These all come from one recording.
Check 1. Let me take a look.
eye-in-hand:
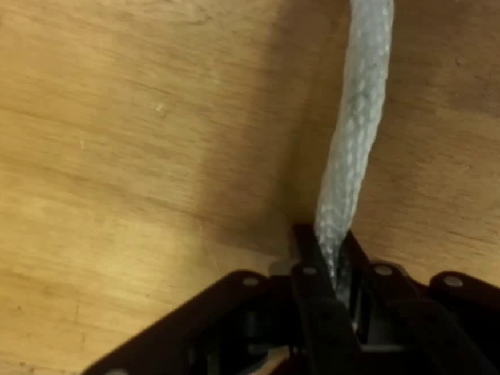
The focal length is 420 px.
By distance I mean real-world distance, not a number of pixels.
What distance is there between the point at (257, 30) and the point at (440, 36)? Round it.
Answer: approx. 7 centimeters
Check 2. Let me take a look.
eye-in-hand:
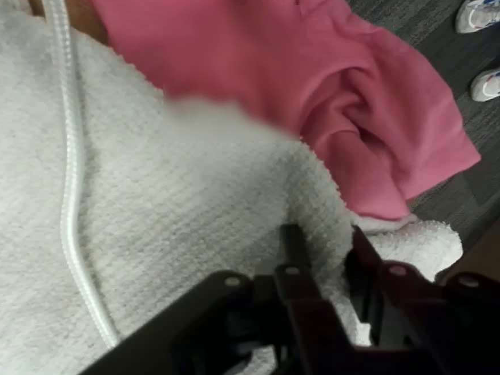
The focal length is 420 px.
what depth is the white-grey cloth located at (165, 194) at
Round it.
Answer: approx. 16 centimeters
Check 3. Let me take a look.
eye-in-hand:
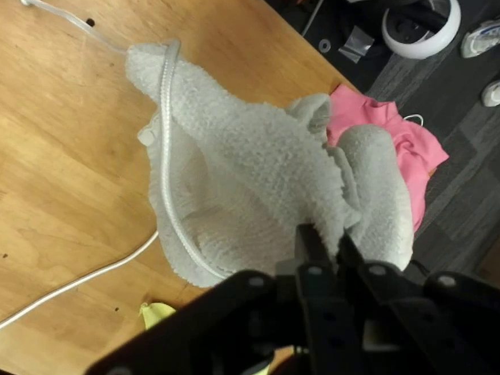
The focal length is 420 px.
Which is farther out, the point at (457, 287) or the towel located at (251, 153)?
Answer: the towel located at (251, 153)
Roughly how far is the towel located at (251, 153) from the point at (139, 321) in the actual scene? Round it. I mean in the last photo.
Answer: approx. 49 centimeters
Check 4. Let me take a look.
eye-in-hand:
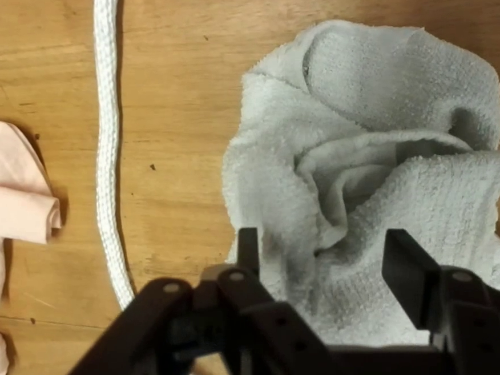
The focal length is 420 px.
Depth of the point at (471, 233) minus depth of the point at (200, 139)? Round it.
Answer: approx. -8 centimeters
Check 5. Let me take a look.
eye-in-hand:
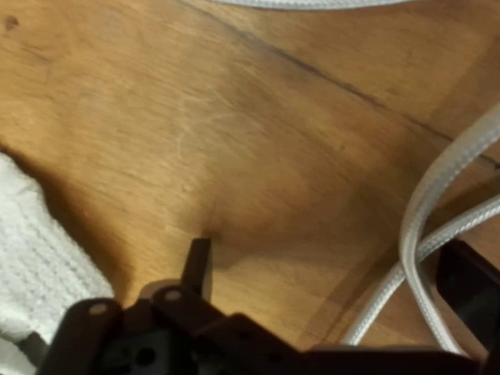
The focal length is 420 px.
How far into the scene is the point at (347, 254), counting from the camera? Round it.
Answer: approx. 16 centimeters
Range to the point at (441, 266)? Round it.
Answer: approx. 16 centimeters
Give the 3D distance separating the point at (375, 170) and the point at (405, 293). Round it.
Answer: approx. 5 centimeters
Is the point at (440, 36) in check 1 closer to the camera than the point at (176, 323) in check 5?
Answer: no
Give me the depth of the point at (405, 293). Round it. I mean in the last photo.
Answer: approx. 16 centimeters
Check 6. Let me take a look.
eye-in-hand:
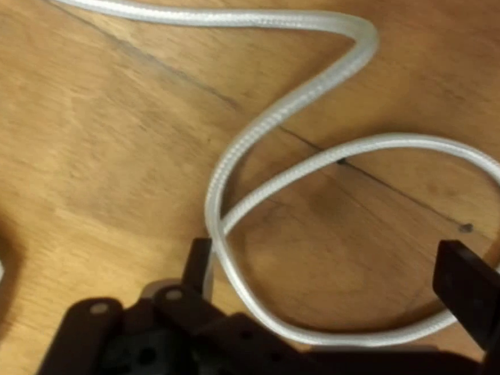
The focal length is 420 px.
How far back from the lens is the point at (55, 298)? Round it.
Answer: approx. 20 centimeters
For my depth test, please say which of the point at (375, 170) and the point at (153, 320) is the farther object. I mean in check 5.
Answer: the point at (375, 170)
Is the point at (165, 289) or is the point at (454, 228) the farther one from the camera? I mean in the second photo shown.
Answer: the point at (454, 228)
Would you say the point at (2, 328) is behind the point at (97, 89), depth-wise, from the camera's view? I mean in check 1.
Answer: yes
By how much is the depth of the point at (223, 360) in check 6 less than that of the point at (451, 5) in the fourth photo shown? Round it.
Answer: 14 centimeters
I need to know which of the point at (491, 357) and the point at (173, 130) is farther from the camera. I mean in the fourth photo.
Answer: the point at (173, 130)
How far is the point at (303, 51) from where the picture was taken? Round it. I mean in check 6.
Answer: approx. 17 centimeters
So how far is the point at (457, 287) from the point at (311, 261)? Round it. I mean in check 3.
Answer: approx. 4 centimeters
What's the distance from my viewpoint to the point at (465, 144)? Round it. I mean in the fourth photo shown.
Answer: approx. 21 centimeters
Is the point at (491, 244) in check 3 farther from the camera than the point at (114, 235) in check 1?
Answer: yes
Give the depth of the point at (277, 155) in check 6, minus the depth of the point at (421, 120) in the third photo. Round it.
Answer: -146 centimeters
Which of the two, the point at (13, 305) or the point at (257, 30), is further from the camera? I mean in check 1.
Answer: the point at (13, 305)
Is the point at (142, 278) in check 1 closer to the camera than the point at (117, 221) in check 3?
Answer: yes
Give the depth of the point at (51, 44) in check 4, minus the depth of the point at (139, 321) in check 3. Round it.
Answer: -31 centimeters
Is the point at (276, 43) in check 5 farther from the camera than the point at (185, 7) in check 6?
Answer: no
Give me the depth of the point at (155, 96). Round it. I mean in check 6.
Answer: approx. 17 centimeters
